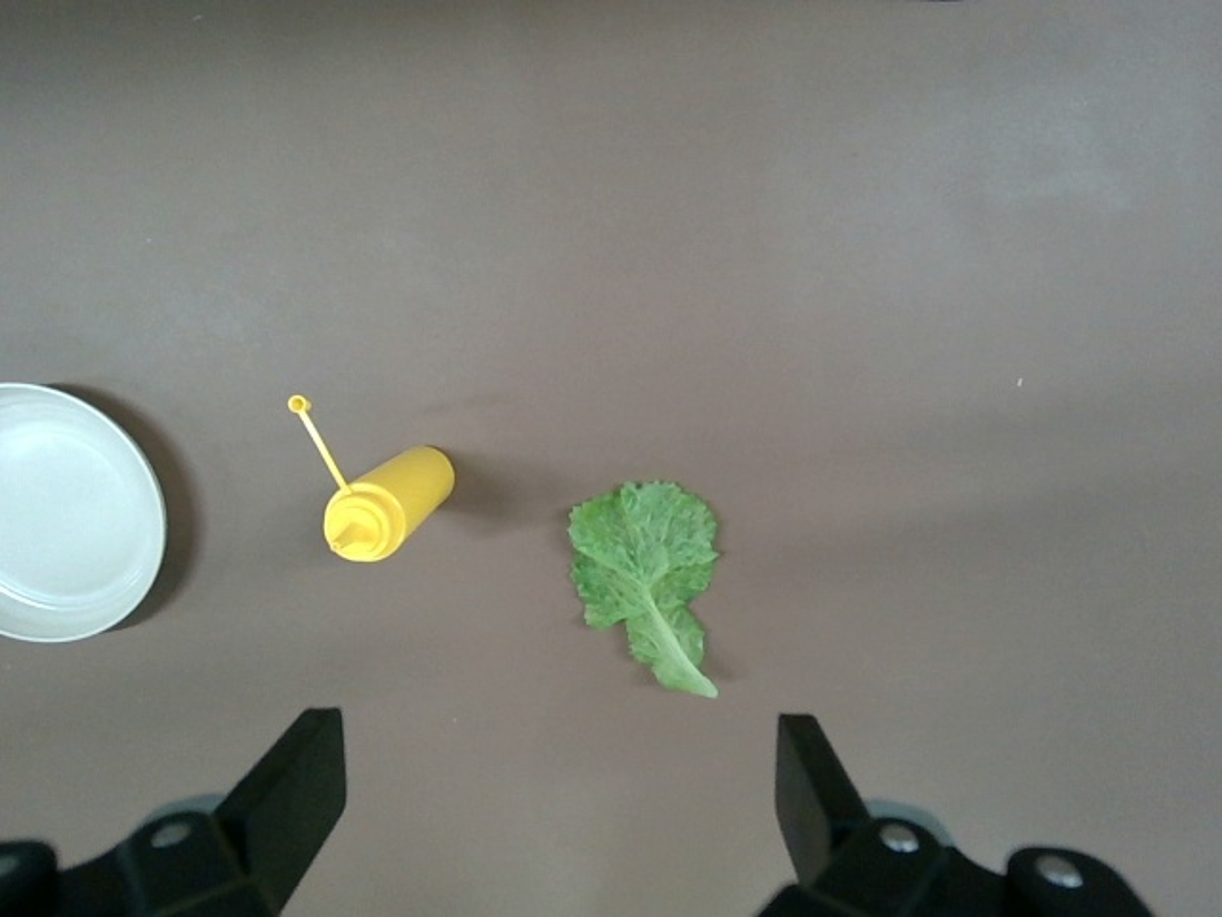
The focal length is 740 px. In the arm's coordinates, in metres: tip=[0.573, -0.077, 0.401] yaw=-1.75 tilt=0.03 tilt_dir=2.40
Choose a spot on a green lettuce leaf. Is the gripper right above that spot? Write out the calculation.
Green lettuce leaf: at (648, 566)
Going straight down, the gripper lands at: (605, 464)
Gap right in the picture ≈ 0.030 m
Gap up in the picture ≈ -0.073 m
Picture right, in the arm's axes = (cos(yaw), sin(yaw)) = (cos(-1.75), sin(-1.75)) = (-0.178, -0.984)
Picture up, in the arm's axes = (-sin(yaw), cos(yaw)) = (0.984, -0.178)
Move = gap right · picture right + gap up · picture up = 0.030 · (-0.178, -0.984) + (-0.073) · (0.984, -0.178) = (-0.077, -0.017) m
Target = tip + move = (0.573, -0.077) + (-0.077, -0.017) = (0.496, -0.094) m
Distance to move = √((-0.077)² + (-0.017)²) = 0.079 m
Lined up (within 0.02 m)? 0.079 ≥ 0.02, so no
